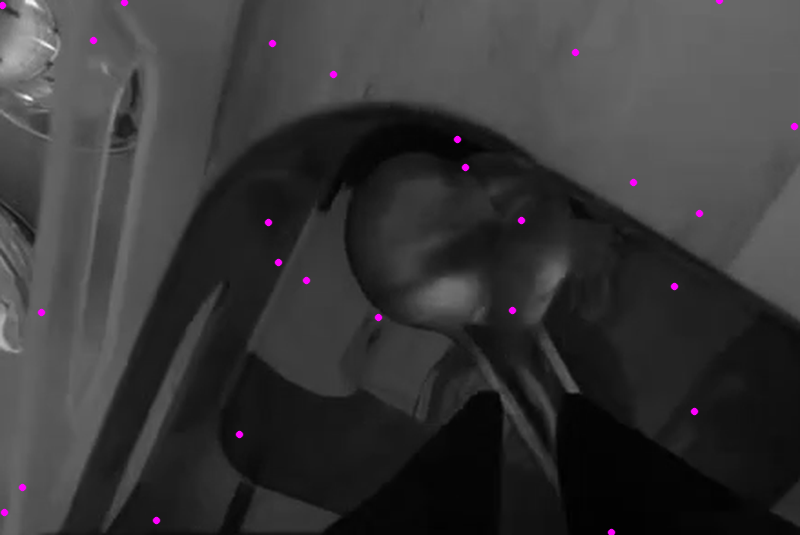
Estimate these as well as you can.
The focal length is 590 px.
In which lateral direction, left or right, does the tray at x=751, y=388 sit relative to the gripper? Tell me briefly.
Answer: right
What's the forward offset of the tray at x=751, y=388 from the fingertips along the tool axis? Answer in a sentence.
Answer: It's 6.7 cm.
